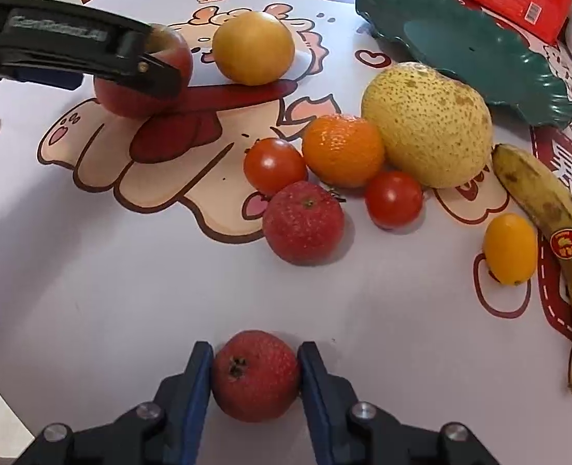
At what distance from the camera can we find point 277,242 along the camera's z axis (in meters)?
0.131

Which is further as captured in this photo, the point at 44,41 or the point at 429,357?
the point at 429,357

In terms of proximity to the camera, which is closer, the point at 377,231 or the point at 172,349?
the point at 172,349

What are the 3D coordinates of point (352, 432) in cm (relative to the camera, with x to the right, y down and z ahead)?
(1.9, 5.2, 7.0)

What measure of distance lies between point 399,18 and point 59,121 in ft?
1.069

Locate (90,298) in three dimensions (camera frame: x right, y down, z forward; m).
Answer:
(-0.097, 0.031, 0.134)

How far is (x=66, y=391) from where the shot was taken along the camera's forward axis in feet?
0.369

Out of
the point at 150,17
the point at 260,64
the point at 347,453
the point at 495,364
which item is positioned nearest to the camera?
the point at 347,453

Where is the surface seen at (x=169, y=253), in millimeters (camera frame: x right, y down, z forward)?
(-56, 10, 145)

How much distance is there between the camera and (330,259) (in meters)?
0.146

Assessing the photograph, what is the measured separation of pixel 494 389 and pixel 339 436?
105 mm

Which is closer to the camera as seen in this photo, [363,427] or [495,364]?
[363,427]

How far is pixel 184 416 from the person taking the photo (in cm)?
7.1

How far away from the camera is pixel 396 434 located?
2.54 inches

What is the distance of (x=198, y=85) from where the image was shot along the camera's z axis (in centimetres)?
20.4

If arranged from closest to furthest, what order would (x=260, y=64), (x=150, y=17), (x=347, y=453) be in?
1. (x=347, y=453)
2. (x=260, y=64)
3. (x=150, y=17)

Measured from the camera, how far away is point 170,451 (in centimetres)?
5.9

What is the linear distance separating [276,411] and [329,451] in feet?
0.120

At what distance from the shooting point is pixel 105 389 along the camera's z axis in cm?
11.5

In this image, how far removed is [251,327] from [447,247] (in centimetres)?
10.7

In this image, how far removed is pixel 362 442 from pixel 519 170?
176 mm

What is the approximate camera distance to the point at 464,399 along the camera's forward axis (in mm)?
116

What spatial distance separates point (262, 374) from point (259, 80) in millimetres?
169
